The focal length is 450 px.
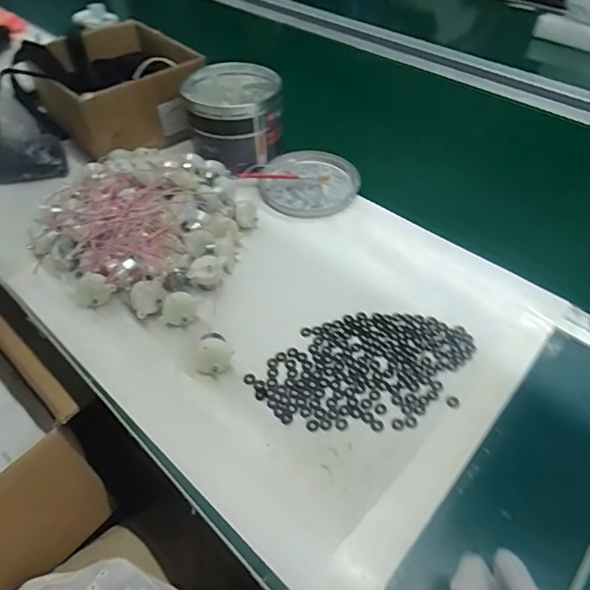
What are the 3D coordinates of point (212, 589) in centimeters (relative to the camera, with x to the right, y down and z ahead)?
(-8.4, 30.0, 45.9)

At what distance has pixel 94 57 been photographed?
0.68 m

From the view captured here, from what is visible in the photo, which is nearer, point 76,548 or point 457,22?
point 76,548

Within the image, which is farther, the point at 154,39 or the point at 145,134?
the point at 154,39

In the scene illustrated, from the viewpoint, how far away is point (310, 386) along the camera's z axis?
403 millimetres

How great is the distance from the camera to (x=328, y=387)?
402mm

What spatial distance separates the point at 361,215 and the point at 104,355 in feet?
1.09

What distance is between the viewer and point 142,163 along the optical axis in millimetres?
563

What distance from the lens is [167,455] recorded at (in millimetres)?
360

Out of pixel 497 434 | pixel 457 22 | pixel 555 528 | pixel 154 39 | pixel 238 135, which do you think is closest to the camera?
pixel 555 528

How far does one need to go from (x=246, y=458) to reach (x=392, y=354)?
16.4cm

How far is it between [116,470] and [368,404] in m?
0.29

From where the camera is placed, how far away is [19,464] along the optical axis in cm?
41.9

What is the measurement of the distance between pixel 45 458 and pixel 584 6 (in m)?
1.16

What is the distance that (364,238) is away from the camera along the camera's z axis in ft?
1.75

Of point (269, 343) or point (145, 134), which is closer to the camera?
point (269, 343)

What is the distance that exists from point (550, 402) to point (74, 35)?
2.580ft

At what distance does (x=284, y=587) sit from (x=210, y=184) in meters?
0.43

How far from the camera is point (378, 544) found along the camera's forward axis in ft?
1.05

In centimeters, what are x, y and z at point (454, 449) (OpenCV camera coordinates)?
(12.9, 12.5, 36.3)

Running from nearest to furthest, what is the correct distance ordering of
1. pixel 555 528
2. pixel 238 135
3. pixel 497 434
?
1. pixel 555 528
2. pixel 497 434
3. pixel 238 135

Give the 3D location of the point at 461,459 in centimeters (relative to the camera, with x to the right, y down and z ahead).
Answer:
(13.3, 13.1, 35.8)

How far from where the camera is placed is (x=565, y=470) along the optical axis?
0.35m
